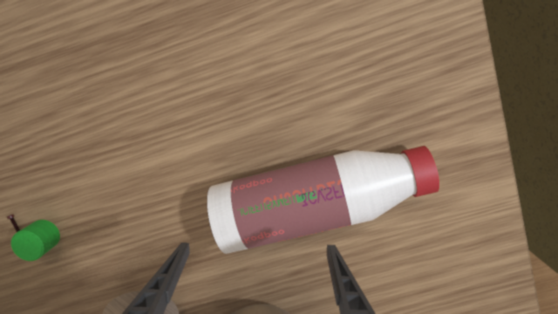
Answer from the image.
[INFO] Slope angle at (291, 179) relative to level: 57°
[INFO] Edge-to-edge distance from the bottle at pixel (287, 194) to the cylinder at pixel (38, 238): 5.0 inches
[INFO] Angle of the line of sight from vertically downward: 15°
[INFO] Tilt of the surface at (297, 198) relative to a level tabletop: 24°
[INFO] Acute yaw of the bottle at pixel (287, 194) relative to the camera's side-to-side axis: 15°
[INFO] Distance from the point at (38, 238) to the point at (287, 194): 7.0 inches
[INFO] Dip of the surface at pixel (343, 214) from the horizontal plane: 18°
